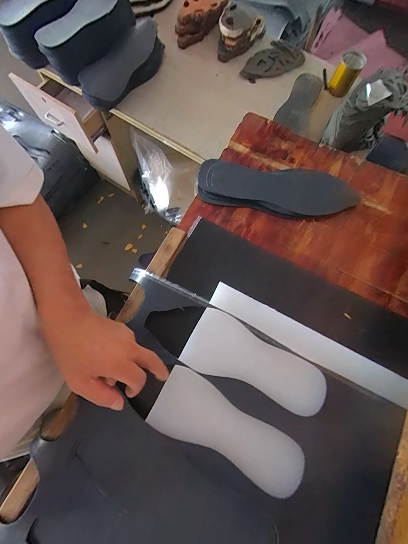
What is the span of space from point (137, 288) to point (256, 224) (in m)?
0.284

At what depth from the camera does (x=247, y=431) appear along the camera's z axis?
396 mm

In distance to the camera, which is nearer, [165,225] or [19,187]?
[19,187]

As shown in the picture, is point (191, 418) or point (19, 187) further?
point (191, 418)

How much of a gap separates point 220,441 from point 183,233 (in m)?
0.371

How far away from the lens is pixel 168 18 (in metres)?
0.867

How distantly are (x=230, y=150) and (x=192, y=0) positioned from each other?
0.688m

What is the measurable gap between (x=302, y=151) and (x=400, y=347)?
0.462 m

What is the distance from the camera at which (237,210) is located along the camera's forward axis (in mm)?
552

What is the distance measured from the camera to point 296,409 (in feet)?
1.334

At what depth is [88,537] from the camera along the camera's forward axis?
1.212 ft

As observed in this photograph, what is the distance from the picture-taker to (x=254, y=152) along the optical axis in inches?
23.57

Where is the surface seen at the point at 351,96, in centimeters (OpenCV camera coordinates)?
(37.3, -44.5, 63.6)

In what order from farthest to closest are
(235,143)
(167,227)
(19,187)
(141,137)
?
(167,227) → (141,137) → (235,143) → (19,187)

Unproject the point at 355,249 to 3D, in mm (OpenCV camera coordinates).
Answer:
(317, -48, 525)

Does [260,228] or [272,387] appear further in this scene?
[260,228]

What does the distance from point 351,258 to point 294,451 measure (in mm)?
371

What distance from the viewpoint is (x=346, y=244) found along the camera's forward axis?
0.527m

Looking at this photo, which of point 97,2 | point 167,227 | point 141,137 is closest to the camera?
point 97,2

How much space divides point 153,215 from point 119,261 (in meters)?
0.338

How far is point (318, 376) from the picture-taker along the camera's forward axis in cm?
42.1

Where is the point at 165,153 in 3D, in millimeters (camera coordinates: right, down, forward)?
(-169, -515, 1087)

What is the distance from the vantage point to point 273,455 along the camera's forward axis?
38.2 cm
